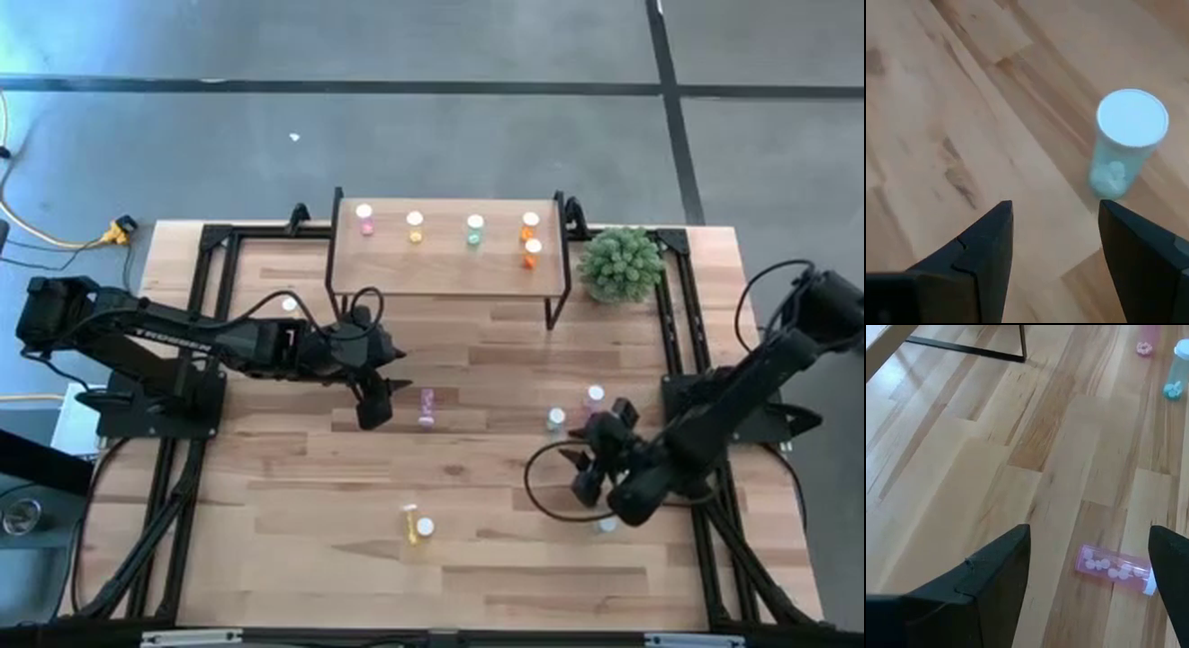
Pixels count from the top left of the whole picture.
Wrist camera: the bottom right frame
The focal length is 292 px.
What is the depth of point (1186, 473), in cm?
29.0
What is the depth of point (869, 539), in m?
0.25
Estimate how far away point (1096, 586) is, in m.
0.23
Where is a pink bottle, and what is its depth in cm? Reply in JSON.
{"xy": [1115, 566], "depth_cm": 23.7}
